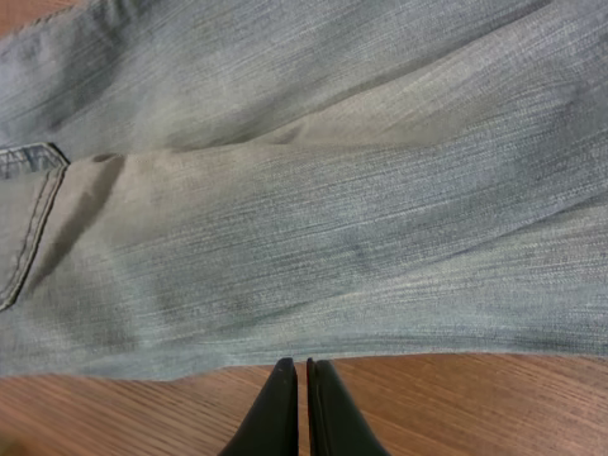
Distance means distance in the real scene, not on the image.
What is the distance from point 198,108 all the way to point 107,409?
22.8 cm

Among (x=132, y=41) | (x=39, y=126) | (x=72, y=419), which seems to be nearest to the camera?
(x=132, y=41)

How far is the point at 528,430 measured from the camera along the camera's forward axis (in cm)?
19.7

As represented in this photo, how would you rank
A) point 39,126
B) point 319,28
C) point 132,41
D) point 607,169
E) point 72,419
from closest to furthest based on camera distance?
point 607,169
point 319,28
point 132,41
point 39,126
point 72,419

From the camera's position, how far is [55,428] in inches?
12.72

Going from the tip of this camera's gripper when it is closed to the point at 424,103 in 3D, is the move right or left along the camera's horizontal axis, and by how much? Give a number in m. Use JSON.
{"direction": "right", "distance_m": 0.049}

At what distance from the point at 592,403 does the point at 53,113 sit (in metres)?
0.316

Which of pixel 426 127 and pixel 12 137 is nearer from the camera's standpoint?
pixel 426 127

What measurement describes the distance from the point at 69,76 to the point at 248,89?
10.7 cm

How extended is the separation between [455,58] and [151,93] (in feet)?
0.490

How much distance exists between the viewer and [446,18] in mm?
162

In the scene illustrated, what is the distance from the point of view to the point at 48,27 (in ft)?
0.708

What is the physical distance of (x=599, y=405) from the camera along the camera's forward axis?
0.602 feet

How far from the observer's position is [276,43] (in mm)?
187

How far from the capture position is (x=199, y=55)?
0.200 metres

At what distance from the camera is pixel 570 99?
15.3 centimetres

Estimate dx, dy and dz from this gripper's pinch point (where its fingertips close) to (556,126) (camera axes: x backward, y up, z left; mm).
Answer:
(-59, 73, -95)

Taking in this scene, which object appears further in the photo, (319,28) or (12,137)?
(12,137)

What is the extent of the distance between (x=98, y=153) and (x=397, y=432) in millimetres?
227

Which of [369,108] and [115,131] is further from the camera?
[115,131]

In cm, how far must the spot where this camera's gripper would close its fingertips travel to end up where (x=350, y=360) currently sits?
13.2

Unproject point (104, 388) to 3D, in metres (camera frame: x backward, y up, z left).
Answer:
(-0.289, -0.112, 0.140)

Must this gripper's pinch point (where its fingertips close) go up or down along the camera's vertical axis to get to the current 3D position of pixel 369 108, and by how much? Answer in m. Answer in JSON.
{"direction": "up", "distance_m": 0.087}

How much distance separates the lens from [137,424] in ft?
0.945

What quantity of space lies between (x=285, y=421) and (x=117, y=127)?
0.209m

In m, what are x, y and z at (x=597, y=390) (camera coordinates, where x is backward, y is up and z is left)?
(-0.182, -0.074, -0.133)

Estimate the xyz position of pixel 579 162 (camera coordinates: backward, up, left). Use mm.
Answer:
(-153, 25, -104)
